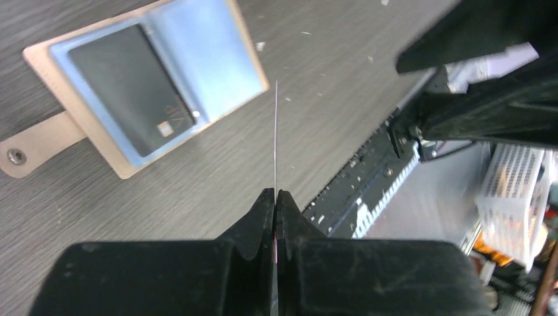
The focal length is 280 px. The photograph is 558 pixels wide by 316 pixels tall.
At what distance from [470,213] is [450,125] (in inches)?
30.46

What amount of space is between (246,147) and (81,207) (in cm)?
14.7

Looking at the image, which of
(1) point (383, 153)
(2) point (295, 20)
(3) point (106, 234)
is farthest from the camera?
(1) point (383, 153)

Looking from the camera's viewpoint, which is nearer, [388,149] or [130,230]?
[130,230]

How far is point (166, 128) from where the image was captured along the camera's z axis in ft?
0.754

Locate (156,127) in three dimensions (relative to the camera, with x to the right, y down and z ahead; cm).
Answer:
(-9.7, -2.5, 22.5)

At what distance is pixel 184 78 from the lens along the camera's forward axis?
9.20 inches

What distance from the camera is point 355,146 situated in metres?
0.404

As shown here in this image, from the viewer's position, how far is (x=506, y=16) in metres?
0.140

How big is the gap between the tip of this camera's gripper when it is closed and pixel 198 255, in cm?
11.6

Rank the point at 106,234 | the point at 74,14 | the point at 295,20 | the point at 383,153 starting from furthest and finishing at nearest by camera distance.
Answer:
the point at 383,153 > the point at 295,20 > the point at 106,234 > the point at 74,14

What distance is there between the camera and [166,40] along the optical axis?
8.68 inches

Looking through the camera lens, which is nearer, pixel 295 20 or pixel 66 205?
pixel 66 205

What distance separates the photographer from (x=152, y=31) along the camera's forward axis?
0.701ft

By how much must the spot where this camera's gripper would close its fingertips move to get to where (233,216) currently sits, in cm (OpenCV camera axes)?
(-4.4, 4.1, 14.5)

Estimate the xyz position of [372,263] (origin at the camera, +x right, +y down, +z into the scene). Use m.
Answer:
(0.011, 0.012, 0.033)

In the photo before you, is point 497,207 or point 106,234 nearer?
point 106,234

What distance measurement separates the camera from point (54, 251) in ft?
0.666

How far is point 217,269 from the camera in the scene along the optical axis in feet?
0.108

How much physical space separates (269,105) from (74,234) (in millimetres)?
202

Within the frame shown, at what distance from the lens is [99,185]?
21.5cm

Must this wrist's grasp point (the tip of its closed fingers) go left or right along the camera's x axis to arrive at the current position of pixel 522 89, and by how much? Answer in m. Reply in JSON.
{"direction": "right", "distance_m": 0.101}

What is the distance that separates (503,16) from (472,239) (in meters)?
0.856

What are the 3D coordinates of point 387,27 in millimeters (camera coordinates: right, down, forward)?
(158, -191, 410)

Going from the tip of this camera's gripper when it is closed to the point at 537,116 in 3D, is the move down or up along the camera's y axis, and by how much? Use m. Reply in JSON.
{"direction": "up", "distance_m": 0.037}

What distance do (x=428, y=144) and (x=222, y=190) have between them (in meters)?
0.413

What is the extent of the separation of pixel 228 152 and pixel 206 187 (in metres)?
0.039
